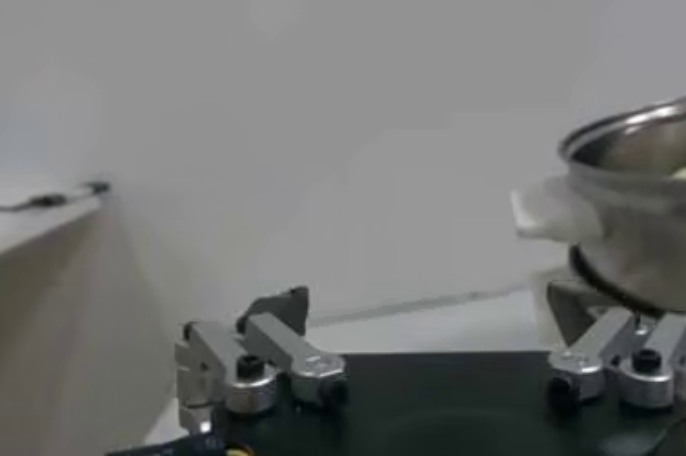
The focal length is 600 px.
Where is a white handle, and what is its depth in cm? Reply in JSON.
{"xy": [557, 217], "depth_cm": 33.1}
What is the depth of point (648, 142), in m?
0.452
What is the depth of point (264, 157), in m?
0.690
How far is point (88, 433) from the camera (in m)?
0.752
